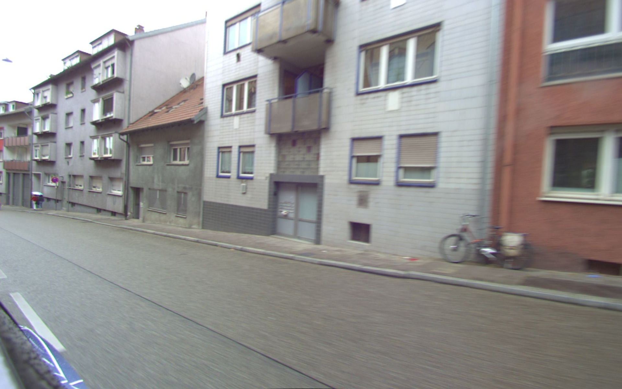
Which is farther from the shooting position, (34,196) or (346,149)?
(34,196)

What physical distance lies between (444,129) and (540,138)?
1964 mm

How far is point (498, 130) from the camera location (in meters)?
7.22

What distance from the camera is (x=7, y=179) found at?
134 feet

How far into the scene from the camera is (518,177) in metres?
6.98

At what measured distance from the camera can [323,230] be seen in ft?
34.3

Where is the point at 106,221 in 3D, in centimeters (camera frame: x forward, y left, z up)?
(2146, 1325, -184)

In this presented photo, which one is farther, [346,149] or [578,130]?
[346,149]

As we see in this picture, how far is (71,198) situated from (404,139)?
31460 millimetres

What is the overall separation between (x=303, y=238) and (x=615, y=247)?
8048 mm

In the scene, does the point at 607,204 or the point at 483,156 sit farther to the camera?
the point at 483,156

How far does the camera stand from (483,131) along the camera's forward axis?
7.43 m

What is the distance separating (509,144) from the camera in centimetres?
702

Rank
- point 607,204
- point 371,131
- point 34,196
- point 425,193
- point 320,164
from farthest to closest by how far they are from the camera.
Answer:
point 34,196
point 320,164
point 371,131
point 425,193
point 607,204

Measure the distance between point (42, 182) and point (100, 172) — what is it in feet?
48.5

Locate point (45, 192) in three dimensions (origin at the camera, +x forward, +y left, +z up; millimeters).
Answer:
(33602, 27090, 122)

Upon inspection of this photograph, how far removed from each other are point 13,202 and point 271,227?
44.4m

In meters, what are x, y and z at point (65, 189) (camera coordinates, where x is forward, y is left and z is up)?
(30.30, 22.55, 0.37)

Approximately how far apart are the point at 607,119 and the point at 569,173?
1125mm

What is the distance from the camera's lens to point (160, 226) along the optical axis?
17.5 metres

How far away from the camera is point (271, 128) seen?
11911 millimetres

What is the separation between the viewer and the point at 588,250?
621 centimetres

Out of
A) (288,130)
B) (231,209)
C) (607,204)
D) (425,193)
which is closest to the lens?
(607,204)
